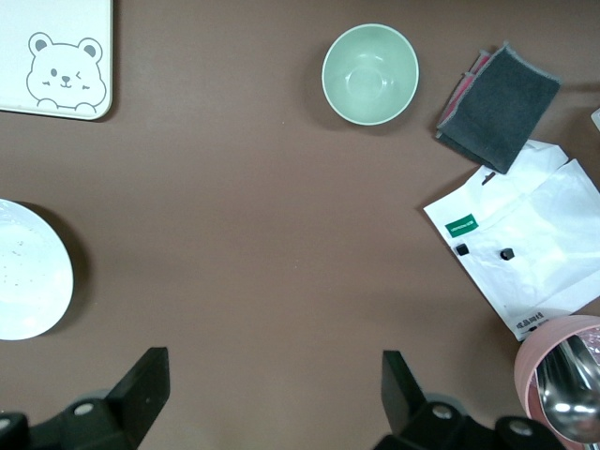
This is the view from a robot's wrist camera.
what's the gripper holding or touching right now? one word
Nothing

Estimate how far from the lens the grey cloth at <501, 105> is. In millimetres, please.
489 millimetres

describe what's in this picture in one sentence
A brown tabletop seen from above with a green bowl, a white plate, folded cloths, a white plastic packet, a pink container holding a metal utensil, a white board with a bear drawing, and two black gripper fingers at the bottom.

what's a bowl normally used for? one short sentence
It's used to hold food or liquids.

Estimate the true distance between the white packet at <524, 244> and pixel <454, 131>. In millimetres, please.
203 millimetres

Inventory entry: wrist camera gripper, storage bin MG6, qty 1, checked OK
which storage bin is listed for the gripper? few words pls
Bin MG6

